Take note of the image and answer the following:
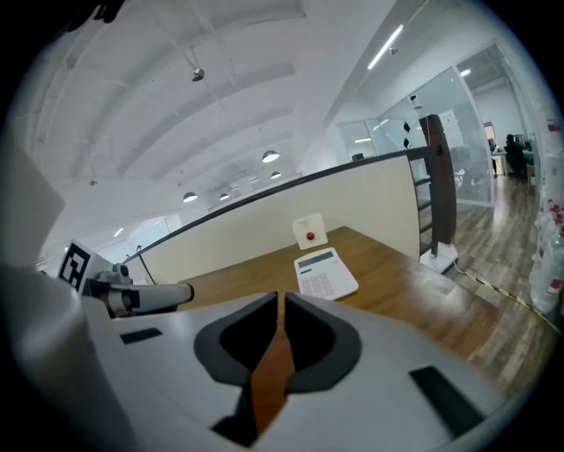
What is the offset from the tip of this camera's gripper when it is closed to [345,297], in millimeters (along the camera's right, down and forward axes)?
(128, 89, 124)

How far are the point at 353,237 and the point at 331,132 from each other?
3.460 metres

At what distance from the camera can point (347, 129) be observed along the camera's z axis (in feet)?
9.135

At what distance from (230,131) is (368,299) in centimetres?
441.4

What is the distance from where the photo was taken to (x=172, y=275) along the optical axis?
65.6cm

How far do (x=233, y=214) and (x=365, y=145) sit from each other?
3875 millimetres

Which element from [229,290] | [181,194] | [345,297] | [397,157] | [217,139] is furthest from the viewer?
[181,194]

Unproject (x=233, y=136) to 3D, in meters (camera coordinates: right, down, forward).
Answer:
(-1.482, -2.644, 3.352)

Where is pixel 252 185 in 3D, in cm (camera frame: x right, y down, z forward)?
(-113.2, -147.5, 469.4)

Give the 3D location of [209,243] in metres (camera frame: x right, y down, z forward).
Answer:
(-0.371, 0.086, 0.614)

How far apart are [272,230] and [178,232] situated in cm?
52.5

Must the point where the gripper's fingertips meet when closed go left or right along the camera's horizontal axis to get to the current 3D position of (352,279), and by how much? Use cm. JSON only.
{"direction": "right", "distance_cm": 15.4}

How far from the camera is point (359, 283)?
0.249 metres

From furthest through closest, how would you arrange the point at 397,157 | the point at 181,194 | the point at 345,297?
the point at 181,194
the point at 397,157
the point at 345,297

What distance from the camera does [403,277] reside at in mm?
204

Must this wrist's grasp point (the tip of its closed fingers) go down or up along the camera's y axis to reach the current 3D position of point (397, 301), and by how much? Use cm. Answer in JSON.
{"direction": "down", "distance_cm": 7.5}

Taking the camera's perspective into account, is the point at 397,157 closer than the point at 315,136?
Yes

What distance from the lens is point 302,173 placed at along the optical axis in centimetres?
452.6

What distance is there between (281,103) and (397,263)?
3.950m

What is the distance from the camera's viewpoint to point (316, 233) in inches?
19.23

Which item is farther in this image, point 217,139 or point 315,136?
point 217,139

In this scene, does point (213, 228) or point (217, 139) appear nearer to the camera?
point (213, 228)

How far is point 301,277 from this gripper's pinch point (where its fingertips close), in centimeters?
22.5

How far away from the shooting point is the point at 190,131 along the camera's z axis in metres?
2.548

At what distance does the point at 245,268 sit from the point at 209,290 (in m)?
0.169

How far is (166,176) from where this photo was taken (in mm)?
3561

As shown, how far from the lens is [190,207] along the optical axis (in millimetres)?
4727
